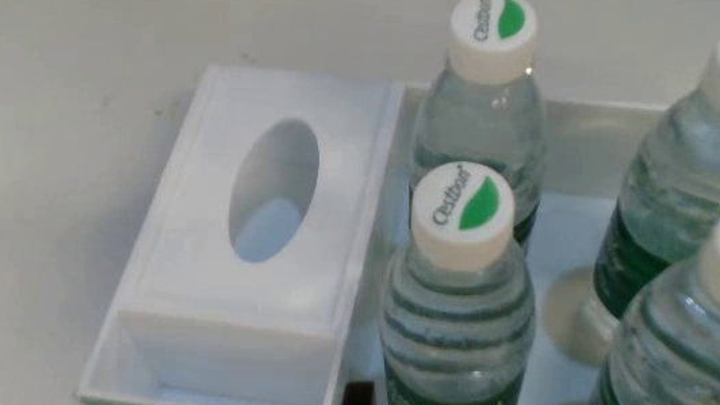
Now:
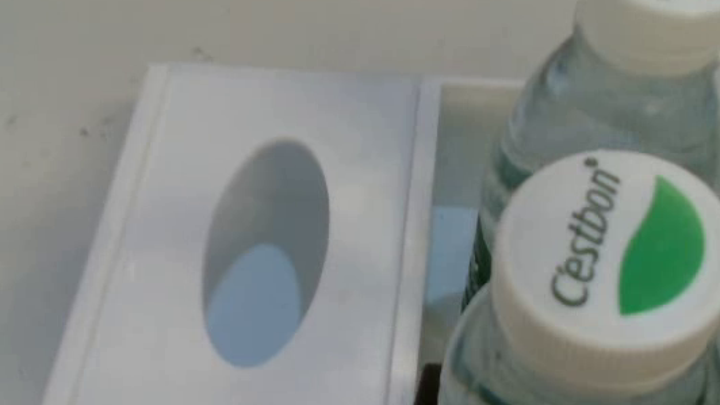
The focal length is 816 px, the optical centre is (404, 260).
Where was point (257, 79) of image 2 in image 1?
[278, 77]
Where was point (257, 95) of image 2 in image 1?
[277, 88]
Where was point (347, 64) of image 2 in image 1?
[355, 68]
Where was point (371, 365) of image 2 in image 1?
[333, 267]
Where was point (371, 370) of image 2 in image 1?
[332, 270]
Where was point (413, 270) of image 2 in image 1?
[368, 209]
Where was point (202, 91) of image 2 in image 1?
[239, 84]
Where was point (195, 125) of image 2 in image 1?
[233, 107]
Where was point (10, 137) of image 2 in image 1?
[104, 113]
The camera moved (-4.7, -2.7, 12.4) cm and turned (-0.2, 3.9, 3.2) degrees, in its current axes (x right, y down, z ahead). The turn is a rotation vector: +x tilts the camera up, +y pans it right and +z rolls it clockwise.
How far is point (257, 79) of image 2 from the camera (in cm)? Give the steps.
Same point in image 1: (278, 77)
Lens distortion: small
With the camera's turn undone = (278, 77) rotated by (0.2, -3.9, -3.2) degrees = (210, 81)
Parallax in x = 210 - 257 = -47 px
Pixels from centre = 210 - 404 = -194 px
Depth = (focal length * move right - pixels from centre * move ahead) / parallax = (816 * (-4.7) - (-194) * 12.4) / (-47) = (-3835.2 - (-2405.6)) / (-47) = -1429.6 / (-47) = 30.4 cm
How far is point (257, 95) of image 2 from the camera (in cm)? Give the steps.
Same point in image 1: (277, 88)
Lens distortion: small
With the camera's turn undone = (277, 88) rotated by (0.2, -3.9, -3.2) degrees = (210, 92)
Parallax in x = 210 - 257 = -47 px
Pixels from centre = 210 - 404 = -194 px
Depth = (focal length * move right - pixels from centre * move ahead) / parallax = (816 * (-4.7) - (-194) * 12.4) / (-47) = (-3835.2 - (-2405.6)) / (-47) = -1429.6 / (-47) = 30.4 cm
